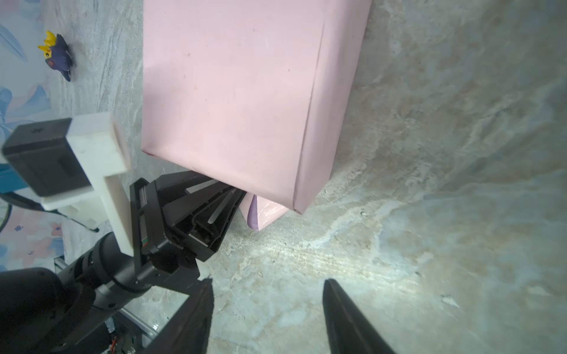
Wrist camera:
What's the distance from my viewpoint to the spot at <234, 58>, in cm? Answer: 12.2
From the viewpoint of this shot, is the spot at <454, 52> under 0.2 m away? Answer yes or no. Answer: Yes.
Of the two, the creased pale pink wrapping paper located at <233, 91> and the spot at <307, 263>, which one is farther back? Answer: spot at <307, 263>
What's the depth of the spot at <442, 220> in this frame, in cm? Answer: 13.7
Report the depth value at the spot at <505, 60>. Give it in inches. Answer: 4.7
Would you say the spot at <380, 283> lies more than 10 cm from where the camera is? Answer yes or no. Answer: Yes.
